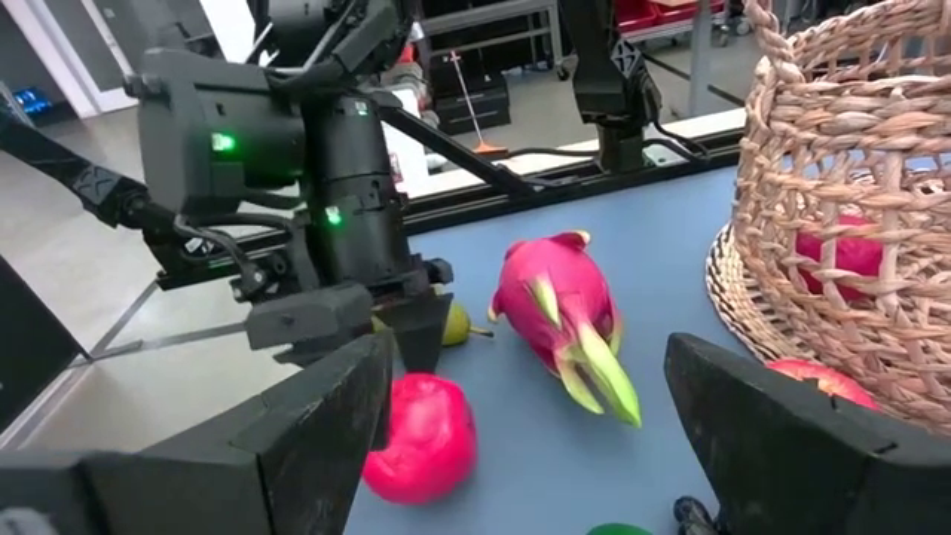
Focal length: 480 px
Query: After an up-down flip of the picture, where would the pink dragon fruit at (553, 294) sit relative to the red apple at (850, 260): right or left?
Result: left
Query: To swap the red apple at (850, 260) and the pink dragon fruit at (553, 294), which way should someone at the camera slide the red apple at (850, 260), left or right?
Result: left
